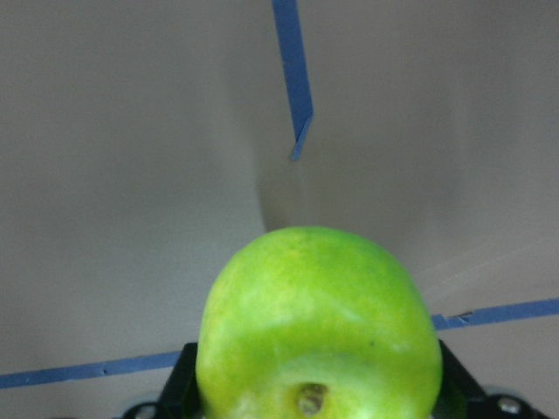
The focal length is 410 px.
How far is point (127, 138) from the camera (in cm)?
18.7
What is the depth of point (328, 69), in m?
0.17
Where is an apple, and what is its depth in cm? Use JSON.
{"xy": [317, 329], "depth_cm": 12.0}
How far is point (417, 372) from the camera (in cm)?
12.2
